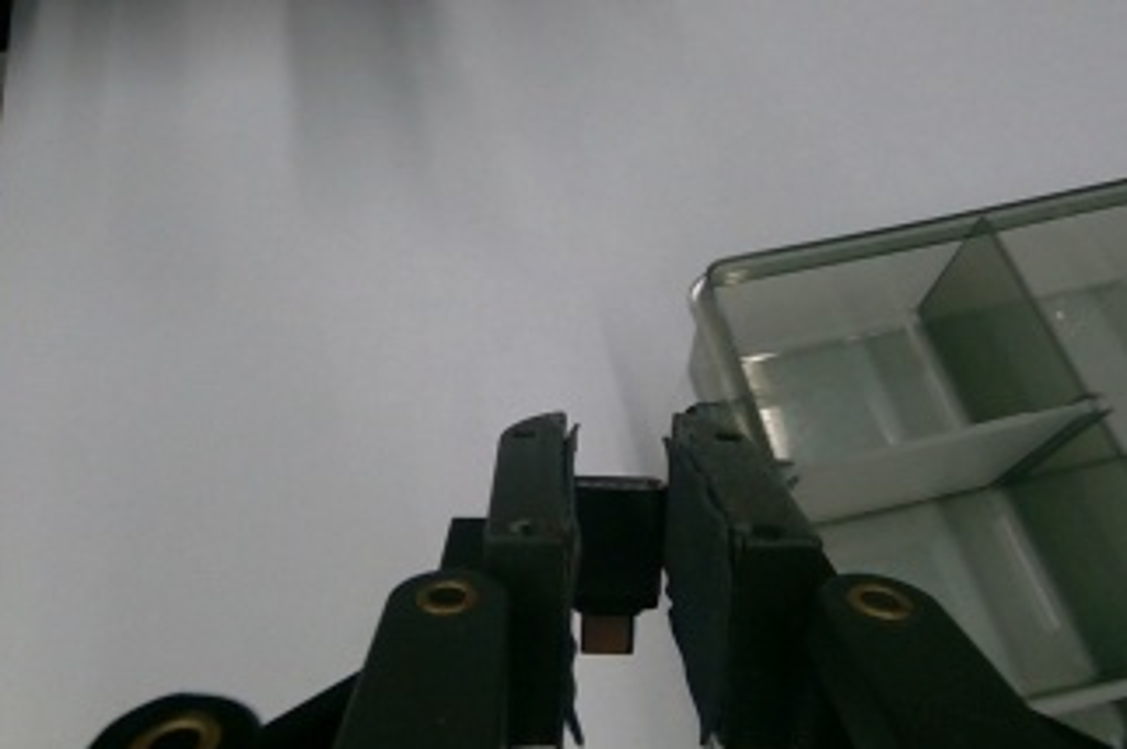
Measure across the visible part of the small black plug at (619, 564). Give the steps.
Actual size ≈ 2.2 cm
Edge pixels: (619, 481), (619, 652)
Size in the image = 652 - 481 = 171 px
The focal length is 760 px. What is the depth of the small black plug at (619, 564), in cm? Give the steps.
Distance = focal length × actual size / size in the image = 760 × 2.2 / 171 = 9.8 cm
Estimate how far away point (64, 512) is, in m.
0.192
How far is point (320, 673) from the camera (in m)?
0.171
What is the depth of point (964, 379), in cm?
18.5
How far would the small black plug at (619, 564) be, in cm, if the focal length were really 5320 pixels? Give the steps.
Distance = focal length × actual size / size in the image = 5320 × 2.2 / 171 = 68.4 cm
